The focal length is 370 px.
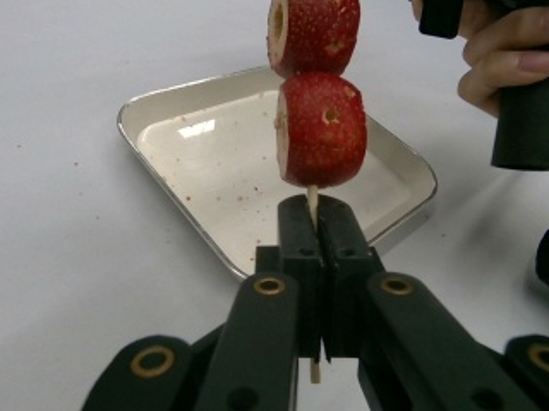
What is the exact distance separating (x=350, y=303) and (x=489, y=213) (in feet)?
0.69

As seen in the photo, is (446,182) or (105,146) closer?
(105,146)

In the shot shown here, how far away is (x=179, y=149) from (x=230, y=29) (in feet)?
0.59

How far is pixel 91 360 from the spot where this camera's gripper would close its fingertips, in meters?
0.10

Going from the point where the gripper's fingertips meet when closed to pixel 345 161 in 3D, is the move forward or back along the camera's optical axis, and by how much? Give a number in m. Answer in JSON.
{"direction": "back", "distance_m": 0.025}

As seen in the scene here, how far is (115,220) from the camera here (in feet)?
0.59

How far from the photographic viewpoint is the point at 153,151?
0.698 feet

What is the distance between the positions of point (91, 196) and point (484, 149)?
285mm

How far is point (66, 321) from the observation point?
0.474 feet

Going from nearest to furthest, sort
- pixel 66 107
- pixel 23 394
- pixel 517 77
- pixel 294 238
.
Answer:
pixel 294 238 → pixel 23 394 → pixel 517 77 → pixel 66 107

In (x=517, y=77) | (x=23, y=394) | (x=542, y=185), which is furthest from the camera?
(x=542, y=185)

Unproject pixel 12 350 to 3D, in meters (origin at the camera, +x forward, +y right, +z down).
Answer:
(0.134, -0.096, 0.053)

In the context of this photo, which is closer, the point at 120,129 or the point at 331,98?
the point at 331,98

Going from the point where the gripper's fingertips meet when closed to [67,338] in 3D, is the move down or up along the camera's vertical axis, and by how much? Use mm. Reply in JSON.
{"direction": "down", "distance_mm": 43}

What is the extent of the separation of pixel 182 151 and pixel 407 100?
210 millimetres

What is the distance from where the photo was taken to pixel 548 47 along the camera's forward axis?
0.14m

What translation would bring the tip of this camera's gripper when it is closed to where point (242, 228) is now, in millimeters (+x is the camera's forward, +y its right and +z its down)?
(76, -25, 4)

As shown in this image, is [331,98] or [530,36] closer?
[331,98]

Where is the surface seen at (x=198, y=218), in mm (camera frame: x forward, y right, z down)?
(188, -39, 7)

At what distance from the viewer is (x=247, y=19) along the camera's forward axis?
0.36m

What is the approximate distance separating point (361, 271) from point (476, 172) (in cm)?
23.8

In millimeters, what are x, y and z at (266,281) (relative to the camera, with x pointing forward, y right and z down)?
(73, -2, 15)

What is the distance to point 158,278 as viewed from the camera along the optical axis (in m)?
0.17

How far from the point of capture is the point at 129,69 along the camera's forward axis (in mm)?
266

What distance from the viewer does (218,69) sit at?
0.954 feet

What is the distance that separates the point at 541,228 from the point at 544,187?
51 millimetres

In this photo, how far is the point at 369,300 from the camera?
0.07m
